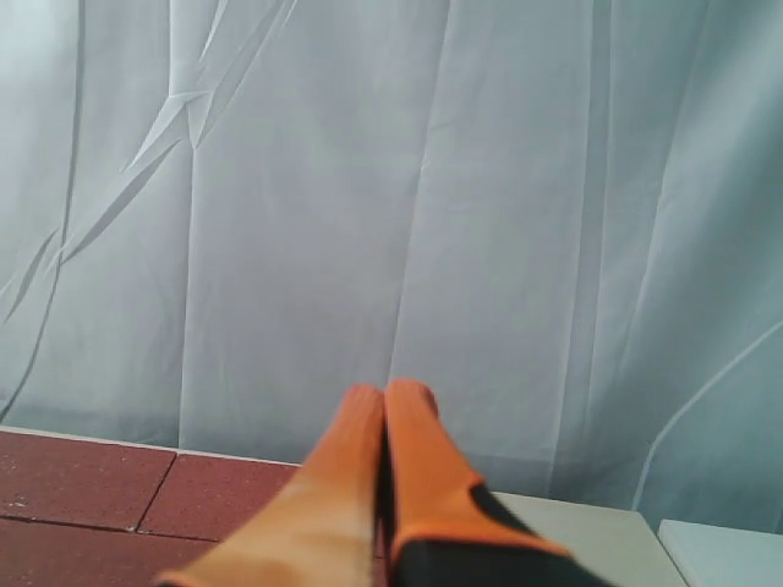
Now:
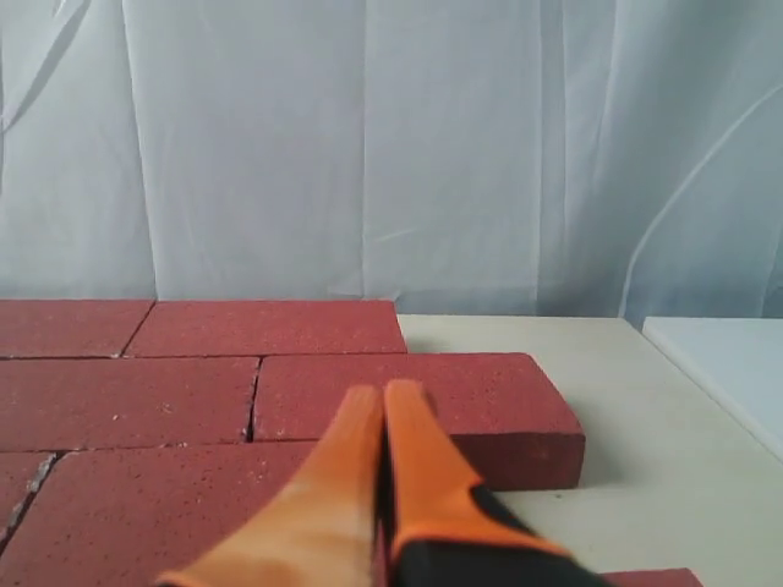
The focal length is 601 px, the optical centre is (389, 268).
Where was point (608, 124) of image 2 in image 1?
[638, 318]
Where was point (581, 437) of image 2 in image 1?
out of view
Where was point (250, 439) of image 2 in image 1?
out of view
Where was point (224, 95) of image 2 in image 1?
[272, 253]
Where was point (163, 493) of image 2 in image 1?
out of view
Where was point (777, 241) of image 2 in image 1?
out of view
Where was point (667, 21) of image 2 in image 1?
[703, 232]
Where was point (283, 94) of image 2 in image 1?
[327, 257]
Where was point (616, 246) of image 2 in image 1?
[637, 434]
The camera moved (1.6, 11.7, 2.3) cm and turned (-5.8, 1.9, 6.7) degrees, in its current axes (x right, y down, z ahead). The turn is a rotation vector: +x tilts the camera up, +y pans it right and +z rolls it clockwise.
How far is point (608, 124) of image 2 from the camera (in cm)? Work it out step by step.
Same point in image 1: (638, 318)
Lens distortion: small
Without the rotation = (638, 318) rotated by (5.8, -1.9, -6.7) degrees = (615, 229)
Parallax in y = 229 - 124 = 105 px
Pixels from centre = 229 - 268 = -39 px
Depth = (focal length * move down - pixels from centre * move ahead) / parallax = (601 * 11.7 - (-39) * 2.3) / 105 = (7031.7 - (-89.7)) / 105 = 7121.4 / 105 = 67.8 cm
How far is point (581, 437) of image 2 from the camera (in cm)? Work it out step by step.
Same point in image 1: out of view, so can't triangulate
Estimated depth: about 42.9 cm
